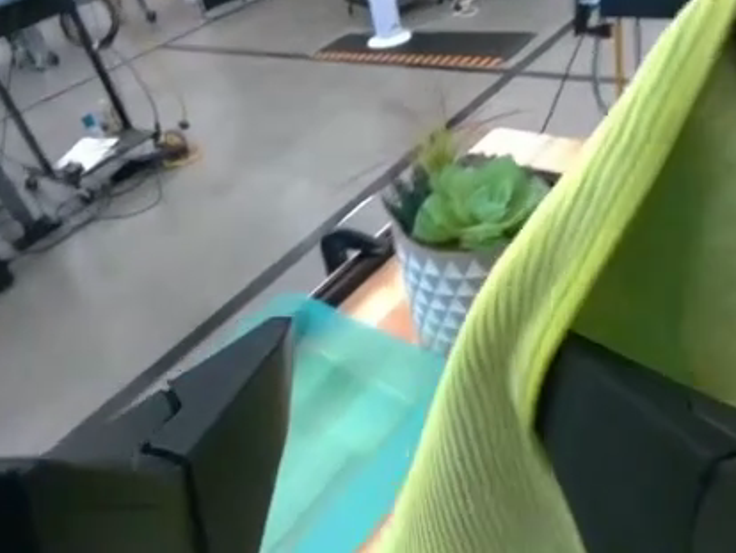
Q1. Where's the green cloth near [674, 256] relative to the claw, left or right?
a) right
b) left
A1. a) right

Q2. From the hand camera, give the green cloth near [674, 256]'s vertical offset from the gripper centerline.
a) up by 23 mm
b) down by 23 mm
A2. a) up by 23 mm

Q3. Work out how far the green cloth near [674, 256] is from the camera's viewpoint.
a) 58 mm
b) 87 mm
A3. b) 87 mm

